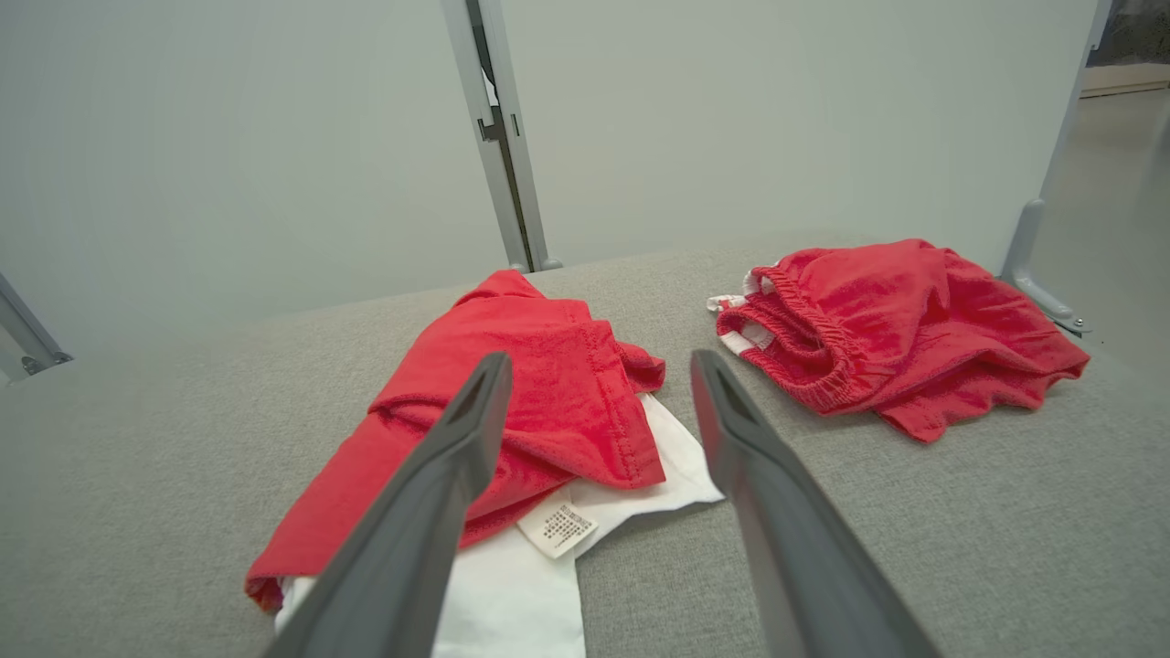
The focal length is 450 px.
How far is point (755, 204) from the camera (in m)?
0.85
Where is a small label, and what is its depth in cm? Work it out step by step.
Pixel: (554, 526)
Edges: (533, 544), (576, 508)
Apparent size = sqrt((576 - 533)**2 + (544 - 508)**2) = 56 px
Actual size ~ 2.5 cm
Depth = focal length * actual size / apparent size = 450 * 2.5 / 56 = 20.1 cm
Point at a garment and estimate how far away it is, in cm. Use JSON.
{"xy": [883, 327], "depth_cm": 25.5}
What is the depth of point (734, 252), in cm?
47.8
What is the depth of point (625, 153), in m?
0.79
